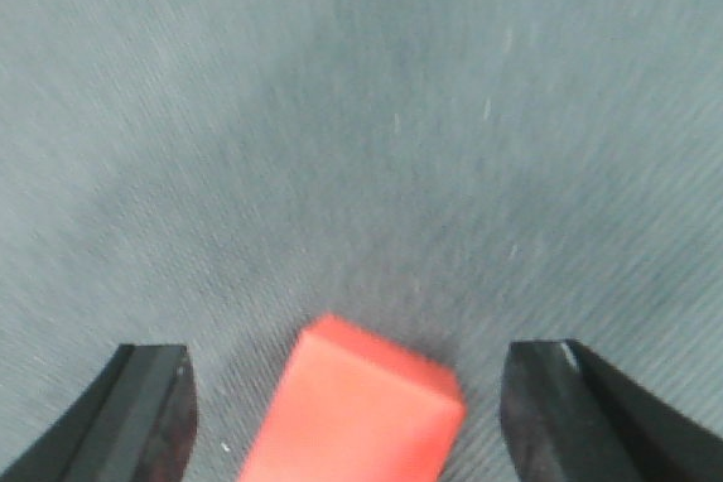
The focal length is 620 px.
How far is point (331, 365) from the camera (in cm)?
12.2
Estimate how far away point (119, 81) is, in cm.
15.7
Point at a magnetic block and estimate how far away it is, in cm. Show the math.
Position in the image: (361, 424)
Edges: (271, 402), (439, 476)
Size in the image = √((439 − 271)² + (476 − 402)²) = 184 px
True size ≈ 3.5 cm
Distance = focal length × true size ÷ size in the image = 620 × 3.5 ÷ 184 = 11.8 cm
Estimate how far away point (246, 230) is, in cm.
14.9
